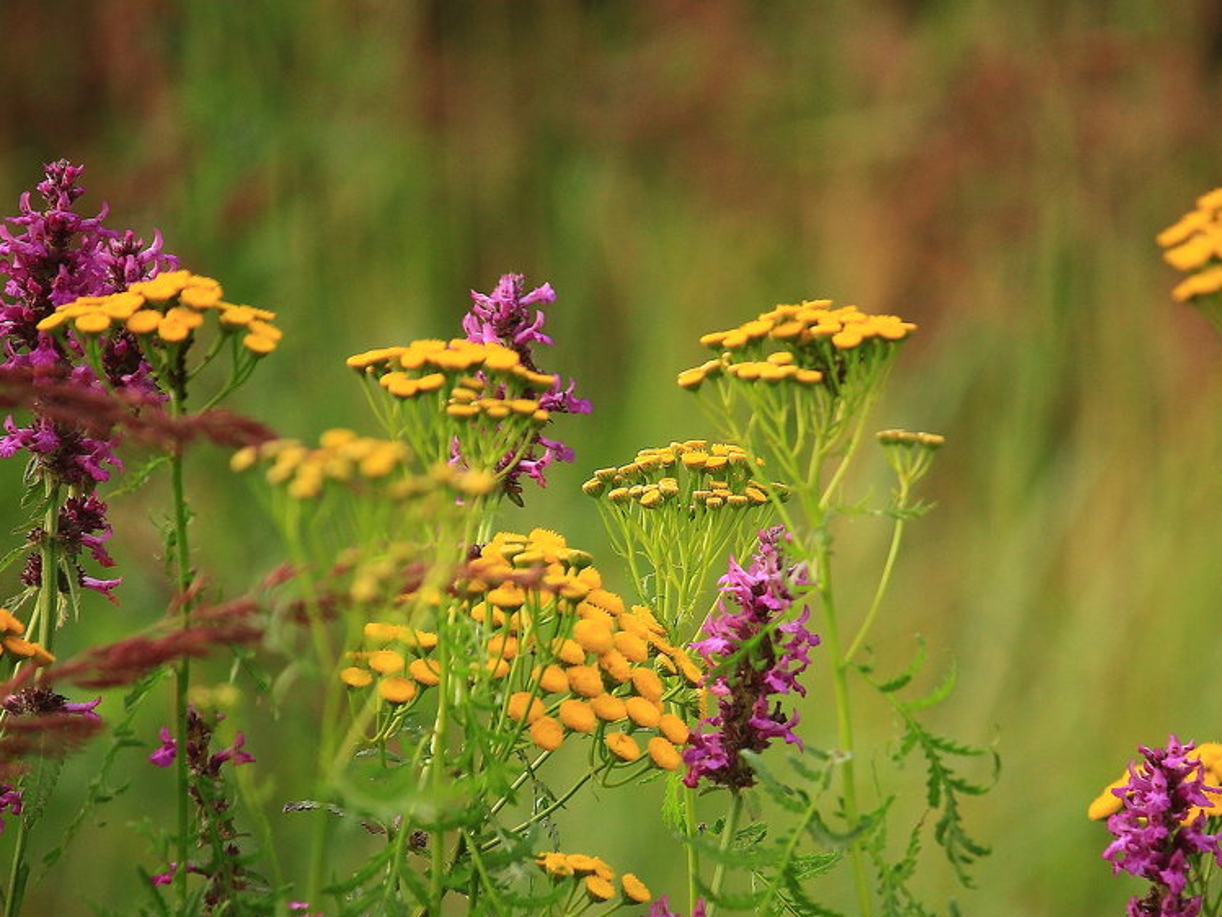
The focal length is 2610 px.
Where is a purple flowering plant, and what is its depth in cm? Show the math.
Position in the image: (10, 328)
Opposite edges: (49, 635), (61, 160)
Size in the image = sqrt((61 - 49)^2 + (635 - 160)^2) = 475 px
Physical size ≈ 11.5 cm
Depth = focal length * physical size / size in the image = 2610 * 11.5 / 475 = 63.2 cm
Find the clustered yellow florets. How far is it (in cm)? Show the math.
Position in the image: (540, 651)
Opposite edges: (369, 624), (695, 682)
Size in the image = sqrt((695 - 369)^2 + (682 - 624)^2) = 331 px
Physical size ≈ 7.4 cm
Depth = focal length * physical size / size in the image = 2610 * 7.4 / 331 = 58.4 cm
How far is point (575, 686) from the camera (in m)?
0.586
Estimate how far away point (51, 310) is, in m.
0.635
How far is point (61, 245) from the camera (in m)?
0.637
